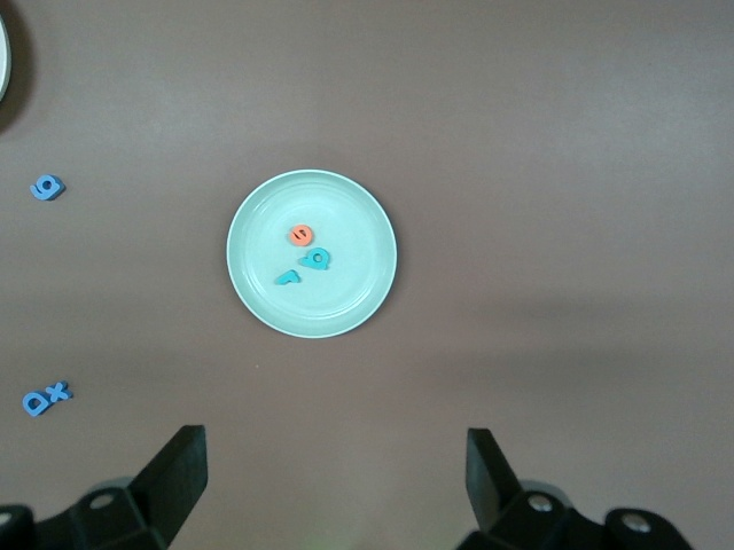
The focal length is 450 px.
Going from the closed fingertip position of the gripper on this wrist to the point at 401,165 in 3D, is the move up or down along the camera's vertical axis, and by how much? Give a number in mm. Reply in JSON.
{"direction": "up", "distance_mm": 191}

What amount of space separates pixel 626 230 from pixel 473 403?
0.935 ft

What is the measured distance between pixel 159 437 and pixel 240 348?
172 mm

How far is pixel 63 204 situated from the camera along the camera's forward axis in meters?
0.538

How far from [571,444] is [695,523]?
206mm

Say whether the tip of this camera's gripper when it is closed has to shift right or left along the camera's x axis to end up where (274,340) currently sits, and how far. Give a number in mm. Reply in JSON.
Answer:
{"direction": "left", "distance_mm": 110}

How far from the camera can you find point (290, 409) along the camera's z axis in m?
0.582

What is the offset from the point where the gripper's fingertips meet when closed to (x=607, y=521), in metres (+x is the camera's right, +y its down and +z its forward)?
(0.064, -0.005, -0.066)

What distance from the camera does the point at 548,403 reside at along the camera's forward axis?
1.876 feet

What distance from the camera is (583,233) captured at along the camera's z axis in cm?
53.3

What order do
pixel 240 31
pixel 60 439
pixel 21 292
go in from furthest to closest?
pixel 60 439 > pixel 21 292 > pixel 240 31

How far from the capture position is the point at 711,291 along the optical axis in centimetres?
54.2

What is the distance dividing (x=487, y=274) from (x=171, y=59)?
44.9cm

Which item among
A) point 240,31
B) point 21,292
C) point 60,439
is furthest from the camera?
point 60,439

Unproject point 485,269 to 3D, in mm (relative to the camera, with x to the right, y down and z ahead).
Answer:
(141, -8, 543)

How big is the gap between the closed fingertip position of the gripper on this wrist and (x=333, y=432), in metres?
0.449

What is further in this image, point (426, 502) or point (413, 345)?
point (426, 502)

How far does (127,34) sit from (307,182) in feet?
0.867

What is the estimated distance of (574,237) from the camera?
534 mm

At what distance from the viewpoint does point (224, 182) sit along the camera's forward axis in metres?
0.530

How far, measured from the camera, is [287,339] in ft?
1.852

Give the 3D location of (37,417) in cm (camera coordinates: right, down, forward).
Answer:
(-44.7, 19.0, 59.1)

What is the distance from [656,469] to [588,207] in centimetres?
36.4

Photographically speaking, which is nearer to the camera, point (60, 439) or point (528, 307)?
point (528, 307)

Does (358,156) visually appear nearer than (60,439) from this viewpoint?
Yes

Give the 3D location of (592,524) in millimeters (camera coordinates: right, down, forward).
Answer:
(53, 59, 105)

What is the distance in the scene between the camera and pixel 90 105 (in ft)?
1.693
